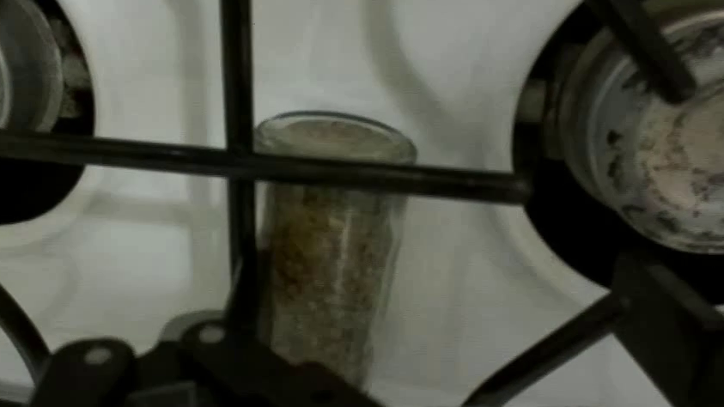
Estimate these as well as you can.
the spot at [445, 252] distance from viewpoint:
19.8 cm
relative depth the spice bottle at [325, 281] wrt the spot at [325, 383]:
6.9 cm
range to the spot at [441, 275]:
20.1 cm
